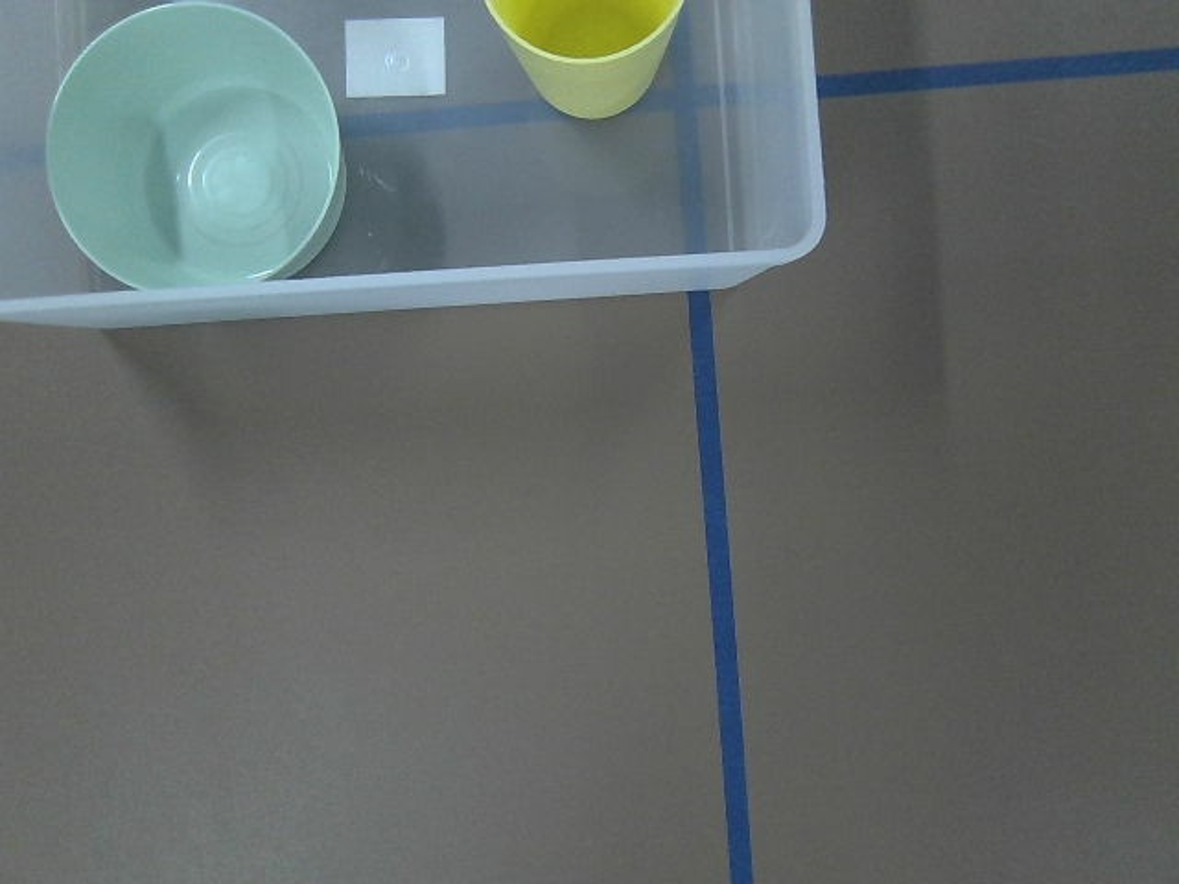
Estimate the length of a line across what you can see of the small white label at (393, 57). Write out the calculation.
Physical size ≈ 4.5 cm
Edges: (344, 59), (444, 56)
Apparent size = √((444 − 344)² + (59 − 56)²) = 100 px
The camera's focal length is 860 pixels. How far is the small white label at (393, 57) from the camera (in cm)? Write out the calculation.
Distance from the camera = focal length × physical size / apparent size = 860 × 4.5 / 100 = 38.7 cm
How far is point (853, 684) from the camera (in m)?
0.38
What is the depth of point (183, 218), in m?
0.38
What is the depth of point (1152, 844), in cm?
37.4
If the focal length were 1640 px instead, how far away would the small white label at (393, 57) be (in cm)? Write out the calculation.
Distance from the camera = focal length × physical size / apparent size = 1640 × 4.5 / 100 = 73.8 cm
